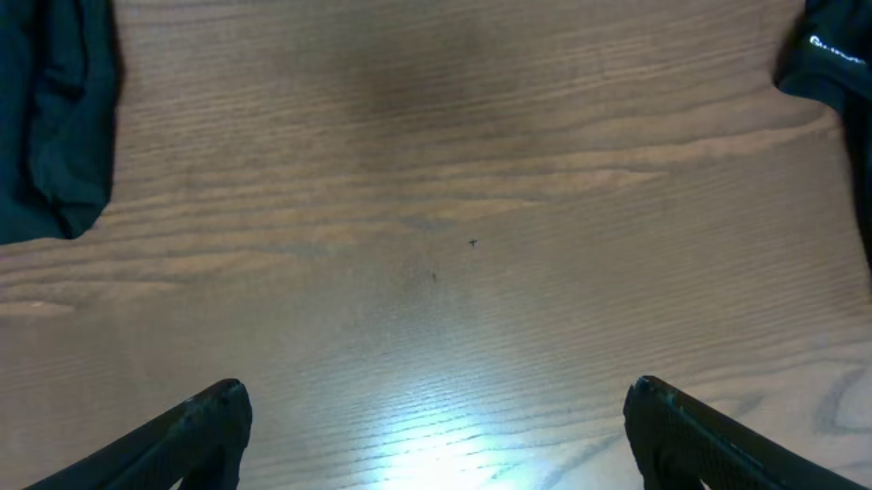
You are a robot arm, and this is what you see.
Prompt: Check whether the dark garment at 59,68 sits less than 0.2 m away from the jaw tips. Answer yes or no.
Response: No.

